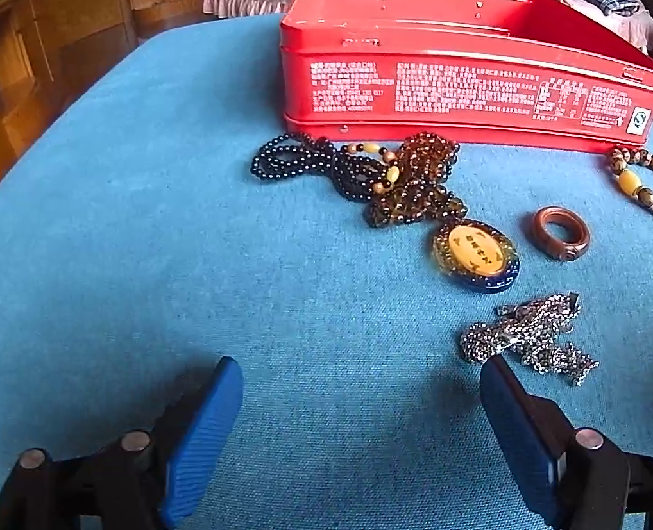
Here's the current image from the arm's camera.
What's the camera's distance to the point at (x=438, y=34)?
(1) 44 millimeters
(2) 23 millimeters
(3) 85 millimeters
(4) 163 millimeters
4
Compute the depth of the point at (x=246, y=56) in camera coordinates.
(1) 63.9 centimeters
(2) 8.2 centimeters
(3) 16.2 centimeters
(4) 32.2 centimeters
4
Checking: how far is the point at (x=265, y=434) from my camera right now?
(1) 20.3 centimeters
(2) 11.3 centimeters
2
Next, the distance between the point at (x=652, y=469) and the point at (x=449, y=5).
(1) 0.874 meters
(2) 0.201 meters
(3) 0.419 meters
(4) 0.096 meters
3
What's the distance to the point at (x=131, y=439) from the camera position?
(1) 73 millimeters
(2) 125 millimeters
1
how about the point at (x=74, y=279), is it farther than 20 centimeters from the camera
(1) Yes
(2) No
2
